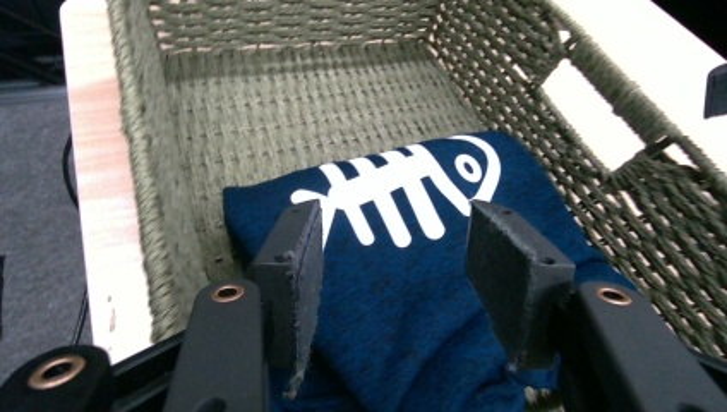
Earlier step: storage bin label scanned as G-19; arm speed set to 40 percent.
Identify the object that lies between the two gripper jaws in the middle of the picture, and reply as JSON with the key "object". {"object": "folded navy blue fabric item with a white print"}
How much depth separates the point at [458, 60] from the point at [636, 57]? roughly 14.2 centimeters
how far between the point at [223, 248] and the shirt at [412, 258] roughly 11.9 centimeters
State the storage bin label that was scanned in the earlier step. Label G-19
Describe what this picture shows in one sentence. A robot gripper's two dark jaws are positioned over a folded navy blue fabric item with a white fish skeleton print, lying in a woven greenish basket on a light surface.
